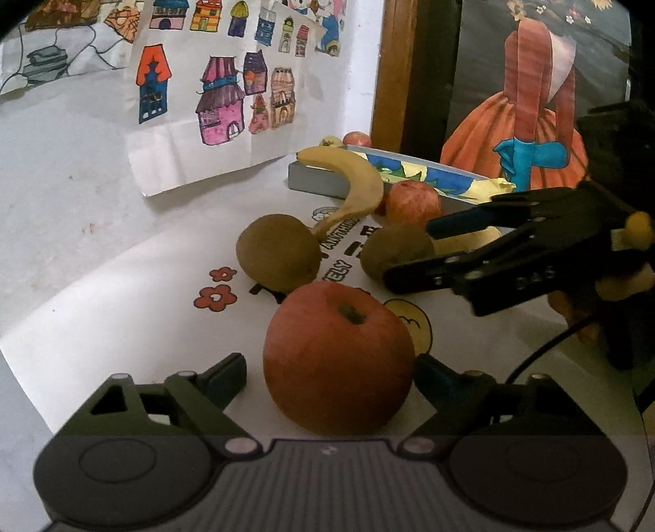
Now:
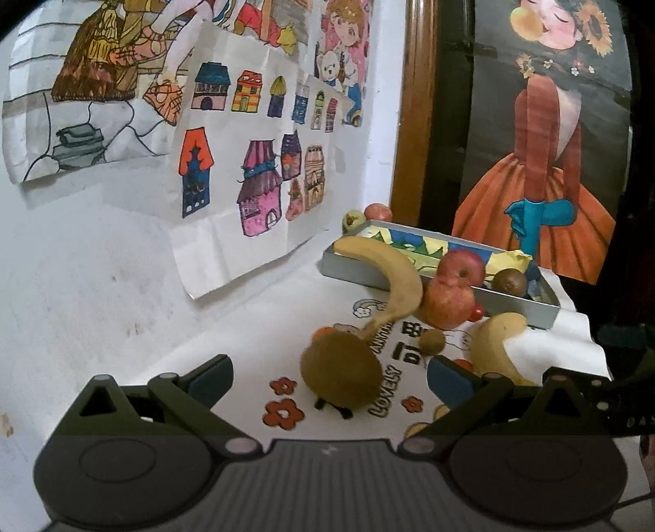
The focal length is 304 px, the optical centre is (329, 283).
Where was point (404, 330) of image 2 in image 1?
[363, 233]
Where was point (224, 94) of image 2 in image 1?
[182, 16]
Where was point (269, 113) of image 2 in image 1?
[230, 33]
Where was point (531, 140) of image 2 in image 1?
[522, 80]
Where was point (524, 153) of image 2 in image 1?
[514, 92]
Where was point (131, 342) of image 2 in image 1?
[86, 241]
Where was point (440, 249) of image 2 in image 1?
[419, 173]
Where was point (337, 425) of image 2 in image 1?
[270, 307]
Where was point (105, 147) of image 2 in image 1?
[68, 64]
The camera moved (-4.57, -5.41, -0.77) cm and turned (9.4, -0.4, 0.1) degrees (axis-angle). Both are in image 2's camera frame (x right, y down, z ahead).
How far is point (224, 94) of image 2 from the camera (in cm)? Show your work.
Match in image 1: (182, 16)
Lens distortion: too large to triangulate
Depth by eye ≈ 23.3 cm
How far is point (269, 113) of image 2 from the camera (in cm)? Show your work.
Match in image 1: (230, 33)
Lens distortion: too large to triangulate
Depth by eye ≈ 30.1 cm
